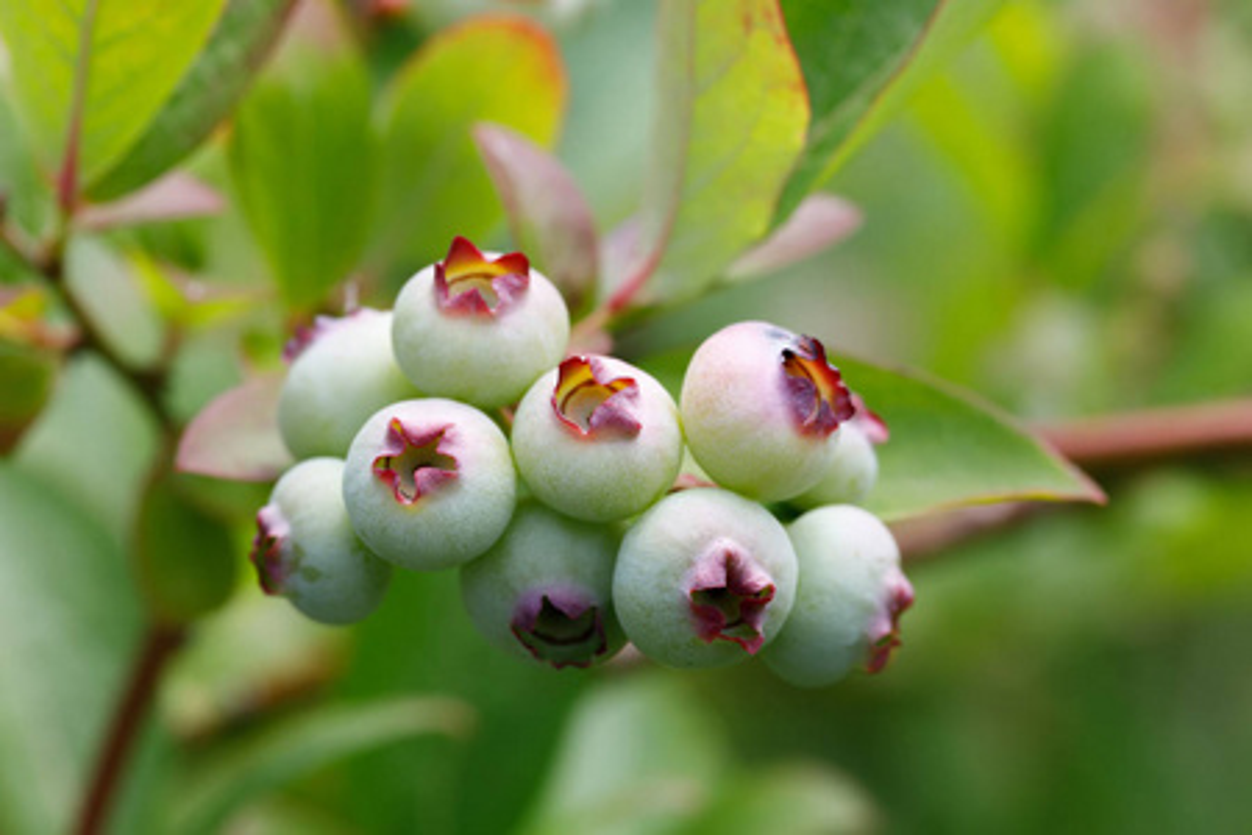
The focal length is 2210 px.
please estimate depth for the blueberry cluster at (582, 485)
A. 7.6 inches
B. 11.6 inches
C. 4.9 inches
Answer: C.
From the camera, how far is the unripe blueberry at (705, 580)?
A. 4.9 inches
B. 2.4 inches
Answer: A.
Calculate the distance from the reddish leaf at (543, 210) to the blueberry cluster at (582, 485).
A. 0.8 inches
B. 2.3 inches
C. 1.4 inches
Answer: C.
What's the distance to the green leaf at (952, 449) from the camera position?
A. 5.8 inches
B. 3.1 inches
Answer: A.
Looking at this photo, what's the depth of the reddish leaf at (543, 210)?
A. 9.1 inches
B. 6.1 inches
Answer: B.
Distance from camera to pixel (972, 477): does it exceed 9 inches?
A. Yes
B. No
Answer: B.
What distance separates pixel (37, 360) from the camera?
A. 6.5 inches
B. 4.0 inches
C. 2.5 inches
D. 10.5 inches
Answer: A.
